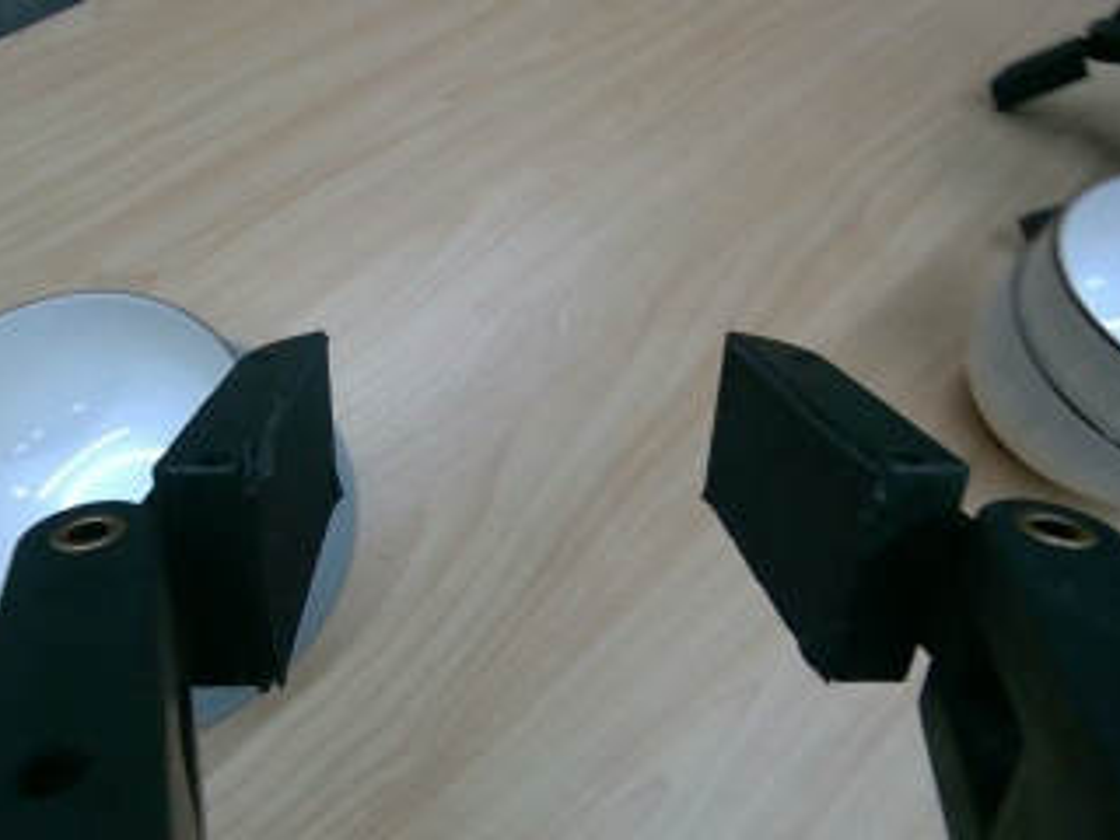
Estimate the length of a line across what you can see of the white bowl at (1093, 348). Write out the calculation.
Physical size ≈ 10.8 cm
Edges: (1095, 187), (1095, 495)
Size in pixels = 495 - 187 = 308 px
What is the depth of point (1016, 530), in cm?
7.1
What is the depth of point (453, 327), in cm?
32.8
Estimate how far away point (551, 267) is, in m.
0.344
